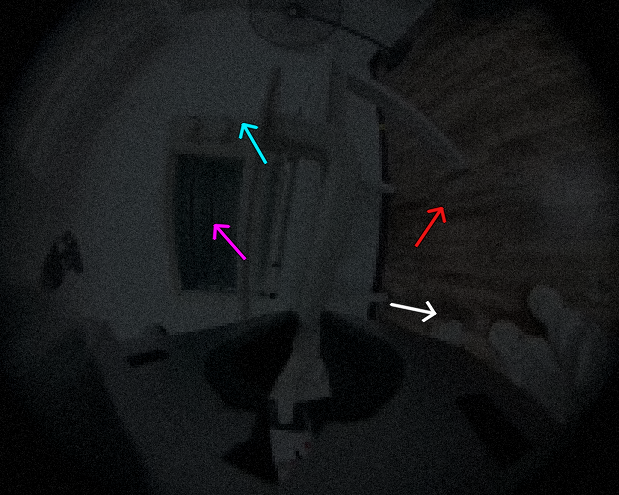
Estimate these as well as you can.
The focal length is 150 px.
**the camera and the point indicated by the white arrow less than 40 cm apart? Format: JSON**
{"answer": false}

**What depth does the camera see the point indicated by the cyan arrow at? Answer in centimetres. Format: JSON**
{"answer_cm": 19.9}

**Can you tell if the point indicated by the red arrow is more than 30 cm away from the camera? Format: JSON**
{"answer": true}

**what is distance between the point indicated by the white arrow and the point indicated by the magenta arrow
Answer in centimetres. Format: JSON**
{"answer_cm": 104.7}

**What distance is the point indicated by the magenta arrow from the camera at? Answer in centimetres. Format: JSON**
{"answer_cm": 44.5}

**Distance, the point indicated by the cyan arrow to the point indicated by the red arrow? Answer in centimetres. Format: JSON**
{"answer_cm": 88.3}

